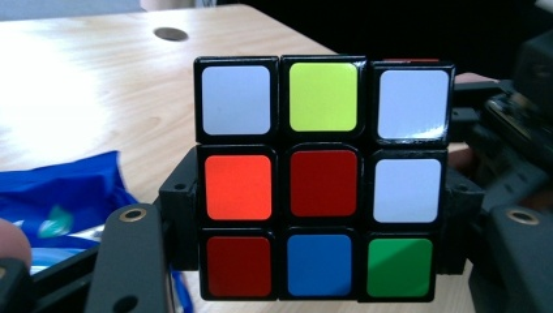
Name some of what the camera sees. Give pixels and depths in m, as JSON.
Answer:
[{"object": "cube", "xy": [320, 176], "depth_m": 0.070}]

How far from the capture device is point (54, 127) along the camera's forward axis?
0.242 m

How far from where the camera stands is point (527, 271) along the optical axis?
50 mm

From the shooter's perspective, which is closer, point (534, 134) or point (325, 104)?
point (325, 104)

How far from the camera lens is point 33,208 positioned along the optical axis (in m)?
0.169

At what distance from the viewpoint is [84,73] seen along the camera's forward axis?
30.6cm

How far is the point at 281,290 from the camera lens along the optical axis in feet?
0.245

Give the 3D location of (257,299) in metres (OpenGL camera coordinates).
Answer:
(-0.005, -0.038, -0.075)

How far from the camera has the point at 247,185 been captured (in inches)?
2.82

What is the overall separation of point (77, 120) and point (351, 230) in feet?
0.898

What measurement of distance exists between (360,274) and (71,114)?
28.8 centimetres

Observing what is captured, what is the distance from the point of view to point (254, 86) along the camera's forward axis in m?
0.069

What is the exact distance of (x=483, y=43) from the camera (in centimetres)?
84.6

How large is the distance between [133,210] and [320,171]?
0.160 ft

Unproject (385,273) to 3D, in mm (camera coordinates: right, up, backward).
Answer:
(28, -30, -72)

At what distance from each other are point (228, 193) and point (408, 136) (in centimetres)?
4.7

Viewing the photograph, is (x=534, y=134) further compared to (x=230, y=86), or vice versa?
(x=534, y=134)

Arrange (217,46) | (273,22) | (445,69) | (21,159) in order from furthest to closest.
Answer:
(273,22), (217,46), (21,159), (445,69)
